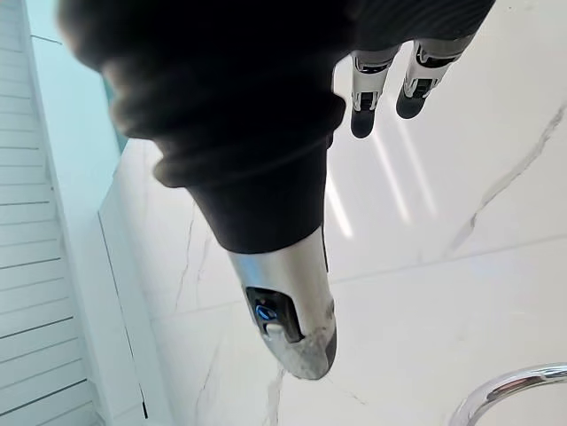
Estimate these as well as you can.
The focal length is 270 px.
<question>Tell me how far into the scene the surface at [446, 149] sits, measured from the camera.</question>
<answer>15.4 inches</answer>
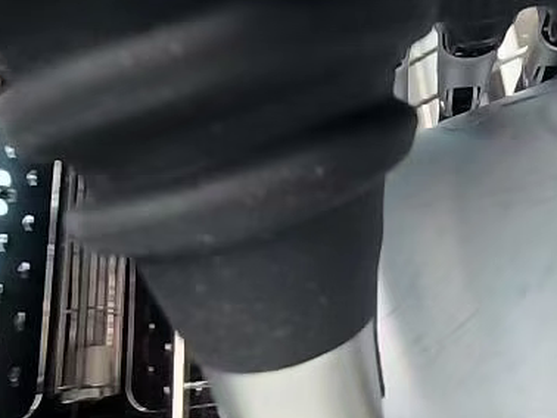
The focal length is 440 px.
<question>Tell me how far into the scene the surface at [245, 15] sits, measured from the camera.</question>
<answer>1.9 inches</answer>
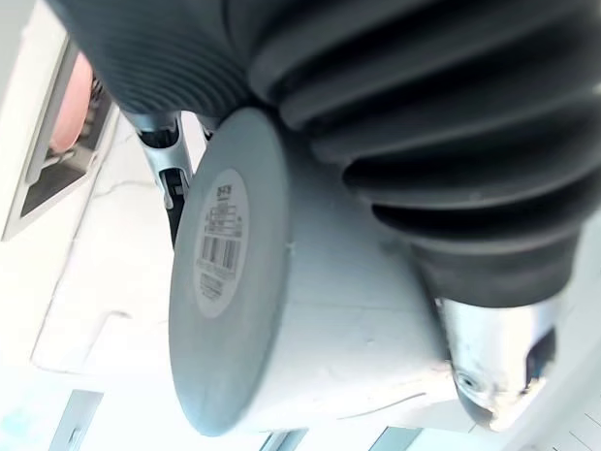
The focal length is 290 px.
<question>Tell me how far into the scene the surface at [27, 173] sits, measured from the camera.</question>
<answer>11.5 inches</answer>
